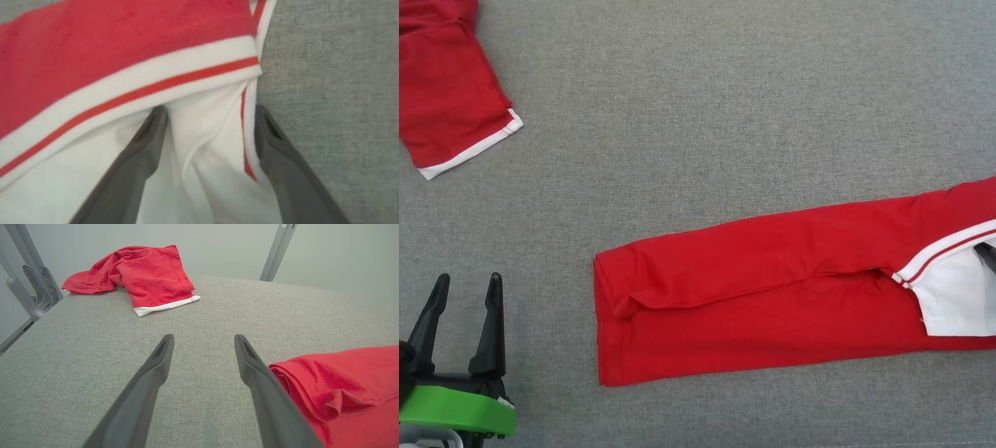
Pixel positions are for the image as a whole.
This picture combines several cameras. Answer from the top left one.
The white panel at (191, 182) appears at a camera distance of 4 inches.
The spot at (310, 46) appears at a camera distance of 3 inches.
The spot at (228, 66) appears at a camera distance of 3 inches.
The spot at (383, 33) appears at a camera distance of 3 inches.
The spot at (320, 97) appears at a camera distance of 3 inches.
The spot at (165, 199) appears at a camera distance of 4 inches.
